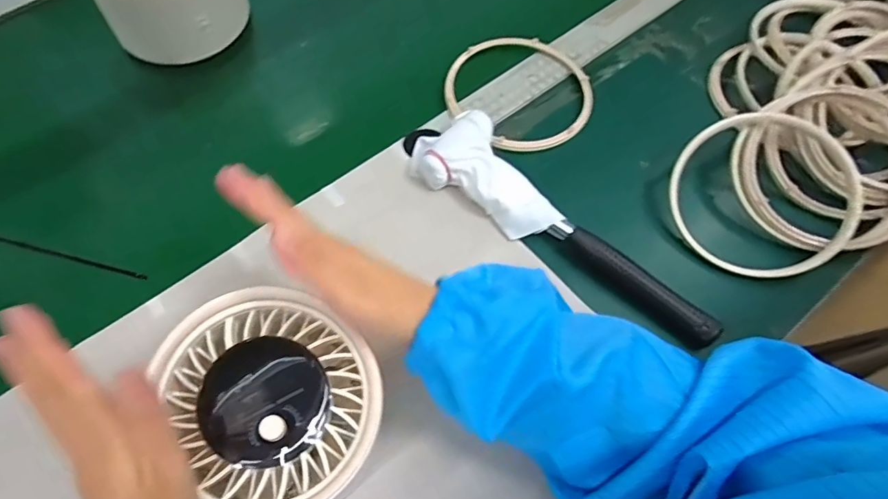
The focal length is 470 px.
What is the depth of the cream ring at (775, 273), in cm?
38.4
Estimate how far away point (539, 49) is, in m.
0.43
